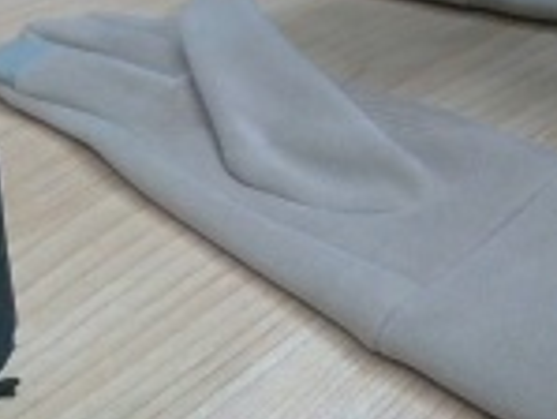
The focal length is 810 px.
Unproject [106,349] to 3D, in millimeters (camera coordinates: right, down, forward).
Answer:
(-38, 31, 185)

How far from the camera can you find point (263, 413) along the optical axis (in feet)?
0.554

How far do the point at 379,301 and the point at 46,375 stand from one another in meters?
0.076

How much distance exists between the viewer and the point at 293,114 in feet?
0.852

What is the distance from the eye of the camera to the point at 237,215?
223 millimetres

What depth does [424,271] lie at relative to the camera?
202 millimetres

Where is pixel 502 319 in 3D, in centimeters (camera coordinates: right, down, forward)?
(5.2, 2.6, 18.8)

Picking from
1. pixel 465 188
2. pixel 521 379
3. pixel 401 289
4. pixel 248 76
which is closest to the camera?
pixel 521 379

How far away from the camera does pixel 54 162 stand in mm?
249

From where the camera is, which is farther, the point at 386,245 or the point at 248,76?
the point at 248,76

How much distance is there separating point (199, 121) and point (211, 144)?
13 millimetres

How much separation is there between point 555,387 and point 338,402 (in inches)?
1.82

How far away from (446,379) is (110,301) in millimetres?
81

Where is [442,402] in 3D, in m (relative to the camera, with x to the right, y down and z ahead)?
(0.034, 0.040, 0.170)

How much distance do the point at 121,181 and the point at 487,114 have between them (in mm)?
120

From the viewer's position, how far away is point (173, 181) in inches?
9.31

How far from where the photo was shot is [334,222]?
0.220 m

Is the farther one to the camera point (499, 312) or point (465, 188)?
point (465, 188)

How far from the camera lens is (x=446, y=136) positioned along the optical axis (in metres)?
0.253

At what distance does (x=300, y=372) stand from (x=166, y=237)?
0.059 m

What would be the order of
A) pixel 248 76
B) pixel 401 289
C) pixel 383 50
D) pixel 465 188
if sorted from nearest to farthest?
1. pixel 401 289
2. pixel 465 188
3. pixel 248 76
4. pixel 383 50

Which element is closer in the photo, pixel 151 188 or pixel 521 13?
pixel 151 188

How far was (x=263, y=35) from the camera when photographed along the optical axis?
0.950 feet
